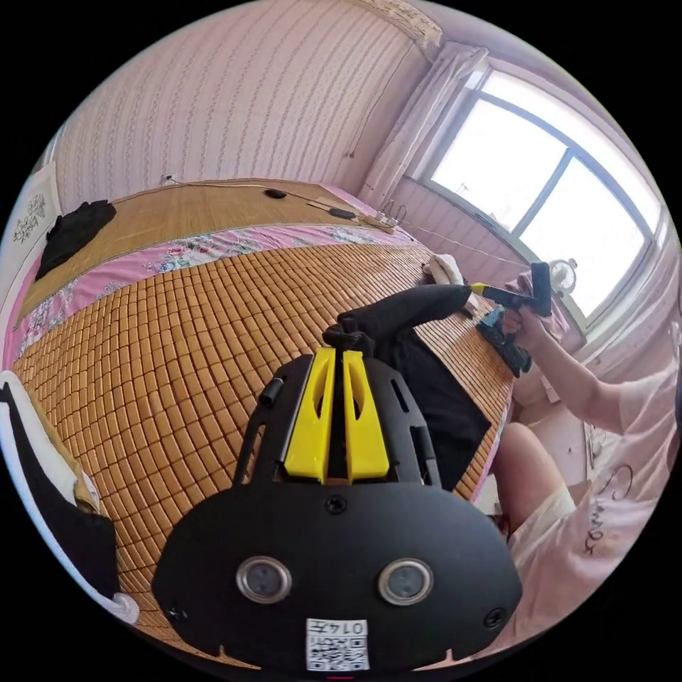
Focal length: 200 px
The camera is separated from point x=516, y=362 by 62.5 centimetres.
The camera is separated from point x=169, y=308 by 31.1 centimetres.
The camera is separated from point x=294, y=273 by 50.3 centimetres.
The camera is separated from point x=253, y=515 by 4.0 centimetres.
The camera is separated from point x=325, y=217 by 84.9 centimetres.
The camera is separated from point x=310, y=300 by 46.2 centimetres.
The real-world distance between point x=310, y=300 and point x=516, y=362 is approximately 81.0 centimetres.
